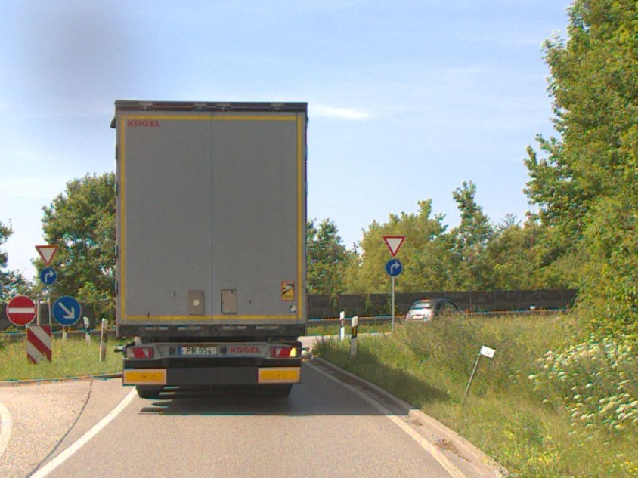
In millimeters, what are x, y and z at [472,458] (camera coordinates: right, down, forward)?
(1507, 2048, 11864)

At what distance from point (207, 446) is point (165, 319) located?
339 cm

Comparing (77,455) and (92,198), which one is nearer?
(77,455)

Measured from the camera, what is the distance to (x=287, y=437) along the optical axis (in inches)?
539

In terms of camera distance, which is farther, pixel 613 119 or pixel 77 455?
pixel 613 119

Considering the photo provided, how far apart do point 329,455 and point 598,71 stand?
1643cm

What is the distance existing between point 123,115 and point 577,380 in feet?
23.9

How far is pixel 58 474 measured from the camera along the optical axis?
10659mm

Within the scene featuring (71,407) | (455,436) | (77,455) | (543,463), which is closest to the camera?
(543,463)

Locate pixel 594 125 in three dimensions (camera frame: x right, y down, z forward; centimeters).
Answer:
(594, -232, 2653)

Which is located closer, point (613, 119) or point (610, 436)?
point (610, 436)

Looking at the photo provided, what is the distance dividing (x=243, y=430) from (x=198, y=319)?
202cm

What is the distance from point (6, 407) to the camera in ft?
58.9

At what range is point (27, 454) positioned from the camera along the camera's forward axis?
12226 mm

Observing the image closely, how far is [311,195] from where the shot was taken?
1620cm

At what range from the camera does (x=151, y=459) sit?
11.8m

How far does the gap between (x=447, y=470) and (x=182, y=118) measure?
6623 millimetres

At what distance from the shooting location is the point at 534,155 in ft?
143

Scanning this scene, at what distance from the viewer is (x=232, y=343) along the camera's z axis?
1956 cm

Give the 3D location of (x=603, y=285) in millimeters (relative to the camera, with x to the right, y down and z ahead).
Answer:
(6520, 1029, 28056)

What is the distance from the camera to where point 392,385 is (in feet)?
63.6

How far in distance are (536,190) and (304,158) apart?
27.7 meters

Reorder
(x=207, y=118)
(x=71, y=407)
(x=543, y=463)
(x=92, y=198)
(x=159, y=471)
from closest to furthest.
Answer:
(x=543, y=463)
(x=159, y=471)
(x=207, y=118)
(x=71, y=407)
(x=92, y=198)
